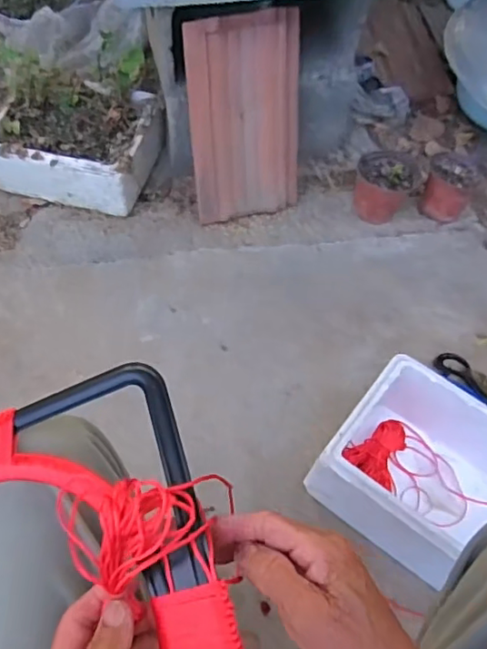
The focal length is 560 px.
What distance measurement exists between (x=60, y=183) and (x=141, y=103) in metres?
0.234

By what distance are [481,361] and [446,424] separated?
24.1 cm

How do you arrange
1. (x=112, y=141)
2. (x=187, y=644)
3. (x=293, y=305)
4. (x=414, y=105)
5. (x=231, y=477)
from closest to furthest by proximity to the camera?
(x=187, y=644)
(x=231, y=477)
(x=293, y=305)
(x=112, y=141)
(x=414, y=105)

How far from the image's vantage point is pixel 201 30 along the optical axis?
38.79 inches

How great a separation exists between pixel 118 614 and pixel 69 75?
116.7 cm

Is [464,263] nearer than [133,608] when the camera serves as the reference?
No

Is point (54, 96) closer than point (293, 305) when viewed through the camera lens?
No

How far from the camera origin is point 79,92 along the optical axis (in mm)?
1189

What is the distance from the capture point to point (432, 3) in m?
1.654

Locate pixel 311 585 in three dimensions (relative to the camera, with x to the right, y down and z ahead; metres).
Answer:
(0.038, 0.150, 0.306)

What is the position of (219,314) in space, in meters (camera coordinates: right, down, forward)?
(-0.047, -0.012, 1.026)

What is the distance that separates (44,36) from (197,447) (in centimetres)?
100.6

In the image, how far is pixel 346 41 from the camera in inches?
45.04

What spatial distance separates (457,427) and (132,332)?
558 mm

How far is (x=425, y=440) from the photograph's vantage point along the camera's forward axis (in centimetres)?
92.2

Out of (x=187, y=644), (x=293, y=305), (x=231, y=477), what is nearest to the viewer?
(x=187, y=644)

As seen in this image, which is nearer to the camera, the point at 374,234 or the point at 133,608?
the point at 133,608

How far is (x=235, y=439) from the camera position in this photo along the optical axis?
894mm

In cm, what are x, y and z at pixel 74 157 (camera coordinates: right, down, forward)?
(-33.3, -31.9, 112.2)

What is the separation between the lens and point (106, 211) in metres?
1.147

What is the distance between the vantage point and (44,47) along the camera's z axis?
1309 mm

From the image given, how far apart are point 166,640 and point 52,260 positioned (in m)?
0.893

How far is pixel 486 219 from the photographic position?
124.2 cm
